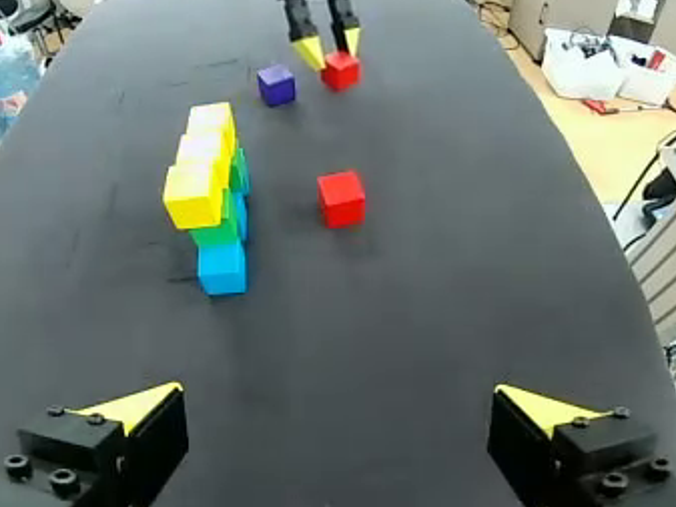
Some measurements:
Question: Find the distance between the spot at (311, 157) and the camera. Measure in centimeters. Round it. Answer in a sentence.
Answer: Relative to the camera, the spot at (311, 157) sits at a depth of 39 cm.

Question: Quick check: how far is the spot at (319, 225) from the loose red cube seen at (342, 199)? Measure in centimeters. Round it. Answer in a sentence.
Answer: The direct distance between the spot at (319, 225) and the loose red cube seen at (342, 199) works out to 3 cm.

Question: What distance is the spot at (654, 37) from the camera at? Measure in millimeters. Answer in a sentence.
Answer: Along the camera's viewing axis, the spot at (654, 37) is 1617 mm out.

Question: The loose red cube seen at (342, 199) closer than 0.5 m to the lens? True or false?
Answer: true

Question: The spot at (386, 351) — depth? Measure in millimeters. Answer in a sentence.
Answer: In camera coordinates, the spot at (386, 351) has a depth of 288 mm.

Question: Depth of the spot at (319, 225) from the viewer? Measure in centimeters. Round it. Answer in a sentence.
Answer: The spot at (319, 225) lies at roughly 35 cm from the camera.

